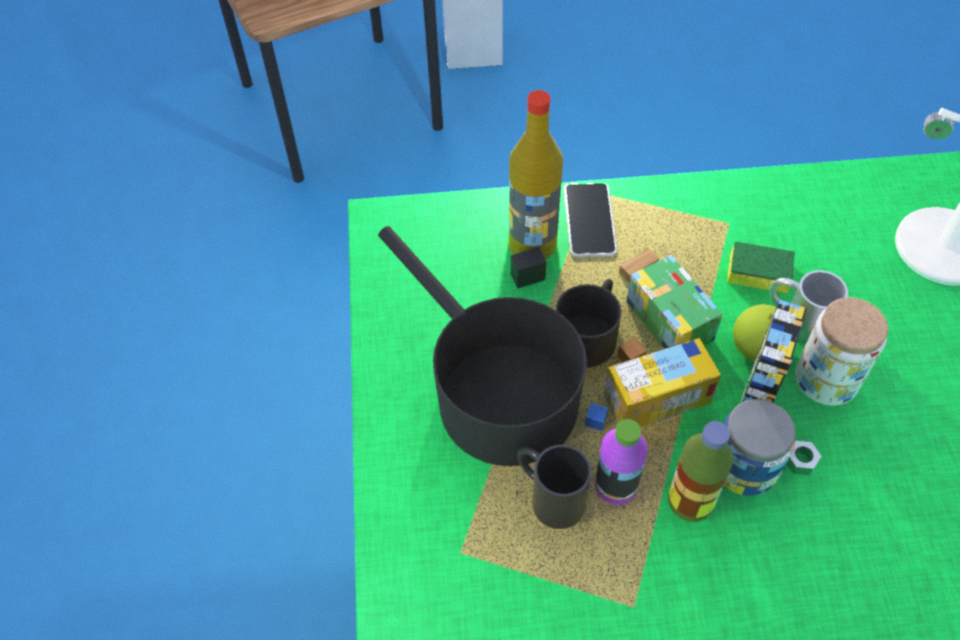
depth of the sponge located at 760,266: 4.8 feet
the mug located at 593,318 to the box located at 662,384 straight line: 0.6 feet
front-most of the mug located at 593,318, the point at 85,606: The mug located at 593,318
the box located at 662,384 camera range: 4.3 feet
